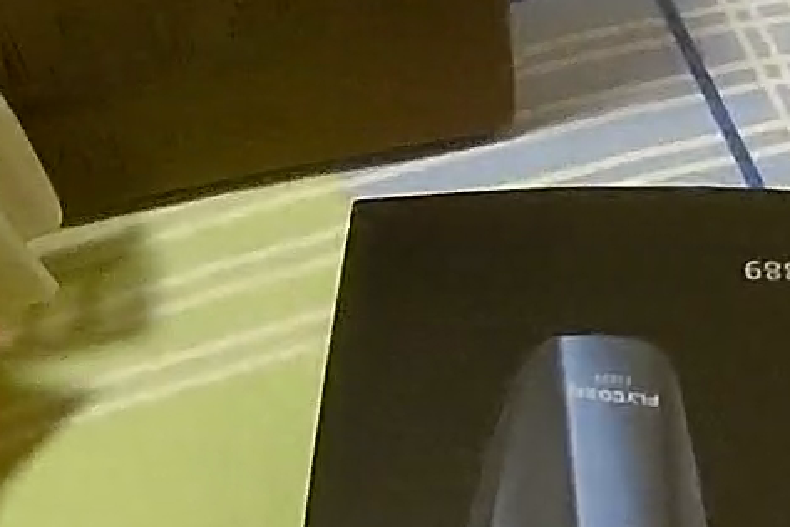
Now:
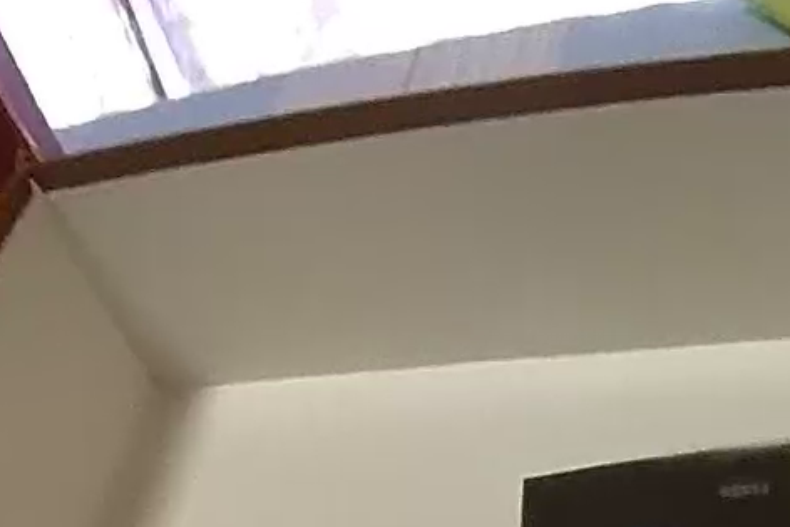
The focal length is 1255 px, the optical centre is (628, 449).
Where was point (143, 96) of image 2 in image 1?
out of view
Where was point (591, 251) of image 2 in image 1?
out of view
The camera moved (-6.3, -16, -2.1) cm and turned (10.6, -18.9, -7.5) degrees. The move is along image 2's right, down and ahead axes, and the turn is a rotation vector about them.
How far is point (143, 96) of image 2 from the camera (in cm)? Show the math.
Match in image 1: out of view, so can't triangulate
Depth by eye ≈ 147.8 cm
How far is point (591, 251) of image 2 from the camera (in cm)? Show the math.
Match in image 1: out of view, so can't triangulate
Depth by eye ≈ 39.9 cm
